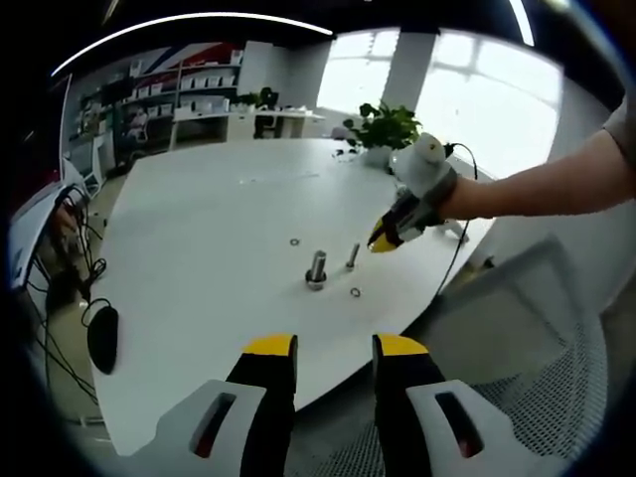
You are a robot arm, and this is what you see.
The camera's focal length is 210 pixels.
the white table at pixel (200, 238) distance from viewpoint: 37.8 cm
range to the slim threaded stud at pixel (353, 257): 38.8 cm
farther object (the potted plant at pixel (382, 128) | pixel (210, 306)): The potted plant at pixel (382, 128)
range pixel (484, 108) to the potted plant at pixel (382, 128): 211.5 cm
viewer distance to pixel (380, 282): 39.4 cm
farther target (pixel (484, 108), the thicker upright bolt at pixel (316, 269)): Pixel (484, 108)
